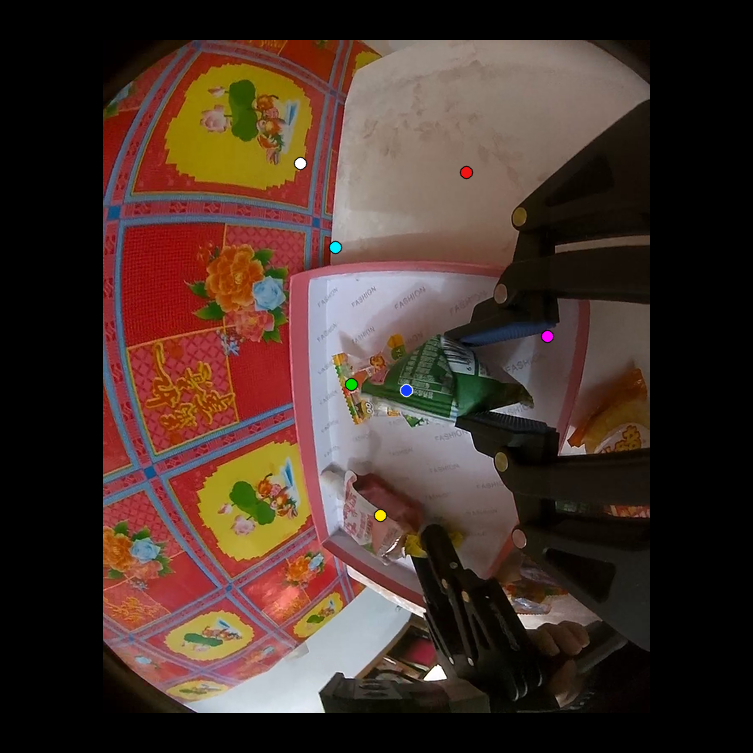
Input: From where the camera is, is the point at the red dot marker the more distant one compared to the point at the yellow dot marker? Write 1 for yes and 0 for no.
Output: 0
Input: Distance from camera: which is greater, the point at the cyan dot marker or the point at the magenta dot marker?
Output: The point at the cyan dot marker.
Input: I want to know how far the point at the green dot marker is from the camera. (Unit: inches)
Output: 6.5 inches.
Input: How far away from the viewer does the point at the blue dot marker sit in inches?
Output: 4.2 inches.
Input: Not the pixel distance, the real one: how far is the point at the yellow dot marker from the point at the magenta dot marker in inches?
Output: 6.3 inches.
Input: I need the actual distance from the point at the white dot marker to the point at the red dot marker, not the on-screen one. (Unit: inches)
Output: 4.7 inches.
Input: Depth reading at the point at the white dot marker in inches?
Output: 5.3 inches.
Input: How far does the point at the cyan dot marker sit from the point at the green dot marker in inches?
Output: 4.1 inches.
